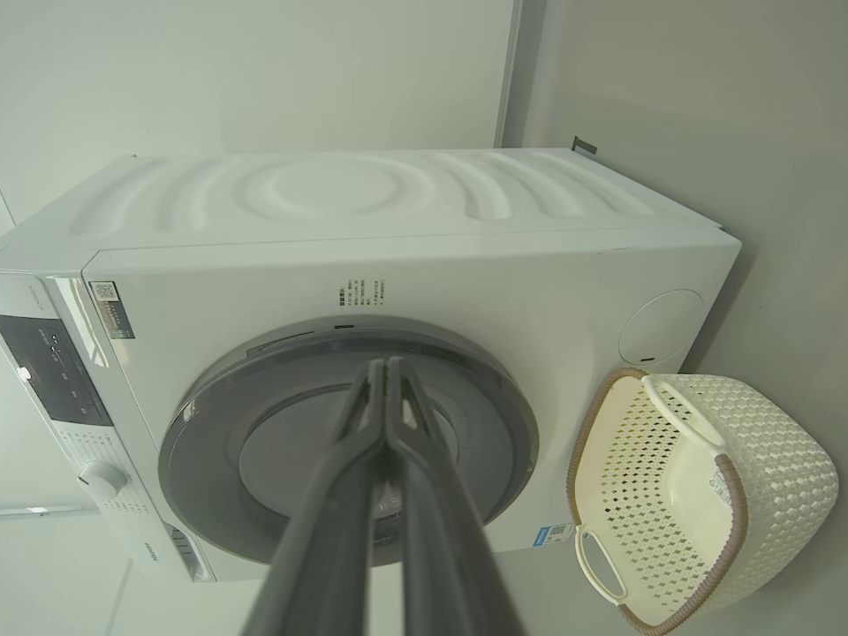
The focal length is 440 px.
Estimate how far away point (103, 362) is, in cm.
43.8
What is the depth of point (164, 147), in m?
0.911
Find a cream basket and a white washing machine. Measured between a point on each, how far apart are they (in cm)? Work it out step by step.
Cream basket: at (763, 477), depth ~ 37.4 cm
White washing machine: at (489, 273), depth ~ 43.3 cm
Gap across the image ~ 29.8 cm
Depth gap = 43.3 - 37.4 = 5.9 cm
Total distance = sqrt(gap across the image**2 + depth gap**2) = sqrt(29.8**2 + 5.9**2) = 30.4 cm
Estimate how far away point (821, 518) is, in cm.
37.5
